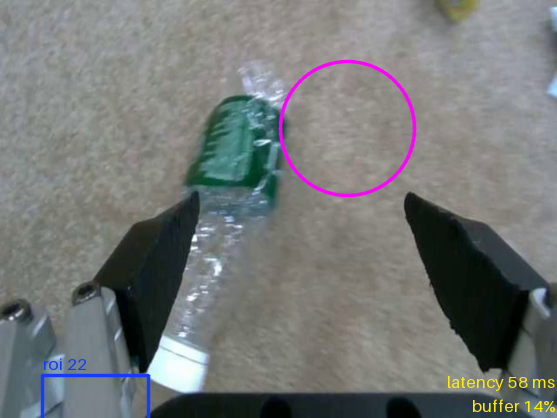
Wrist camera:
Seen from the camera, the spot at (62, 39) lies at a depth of 10.5 in.
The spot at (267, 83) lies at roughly 9.7 in from the camera.
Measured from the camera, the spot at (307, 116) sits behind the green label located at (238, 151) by 1.3 in.
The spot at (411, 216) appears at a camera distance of 4.8 in.
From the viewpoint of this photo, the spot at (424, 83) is 9.4 in away.
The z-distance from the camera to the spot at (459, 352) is 6.8 in.
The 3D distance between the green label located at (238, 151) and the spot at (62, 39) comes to 8.3 in.
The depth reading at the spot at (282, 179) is 8.5 in.
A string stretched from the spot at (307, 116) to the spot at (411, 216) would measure 5.1 in.
